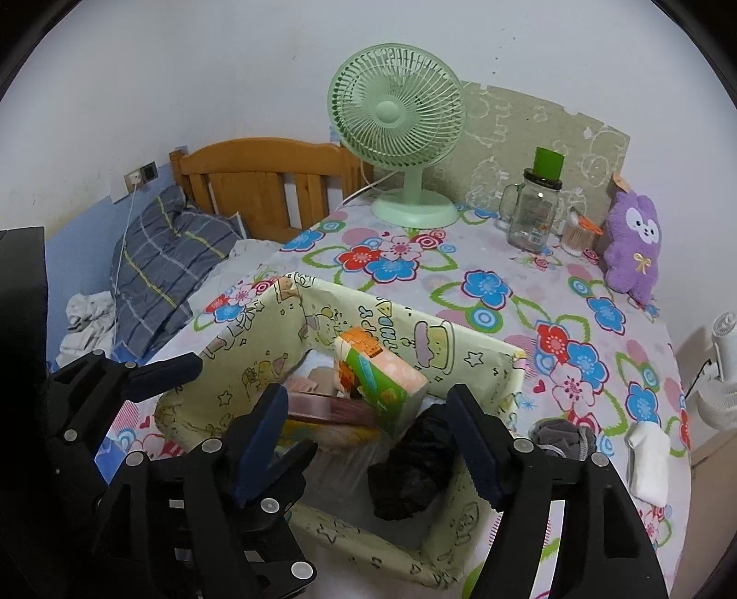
> Along the viewing direction, how far away is the pale yellow cartoon-print box located at (239, 350)? I need it in cm.
19.0
> What's the depth to the grey sock located at (562, 437)? I need it in cm.
17.8
> The grey sock located at (562, 437) and the pale yellow cartoon-print box located at (239, 350): distance? I need it in cm.
26.6
> depth of the yellow cartoon tissue pack located at (331, 436)
I need it in cm.
16.3
> Straight-line distance, the orange-green tissue pack located at (377, 373) to the yellow cartoon tissue pack located at (331, 436)? I need it in cm.
5.0
> Camera-to-orange-green tissue pack located at (377, 373) range? I need it in cm.
18.0
> Work out how far the point at (486, 305) is from the camera's viewpoint. I need it in cm.
34.0
